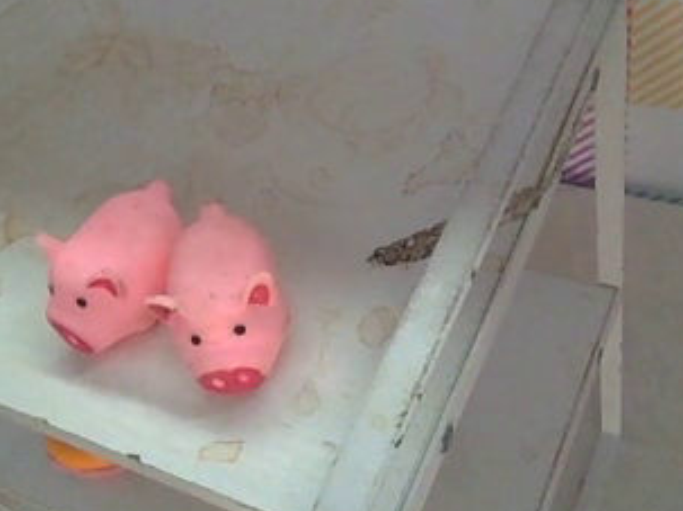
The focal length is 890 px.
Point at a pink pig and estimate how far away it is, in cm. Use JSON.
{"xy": [226, 314], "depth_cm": 21.9}
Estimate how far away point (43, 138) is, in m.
0.31
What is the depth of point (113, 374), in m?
0.24
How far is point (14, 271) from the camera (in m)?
0.28
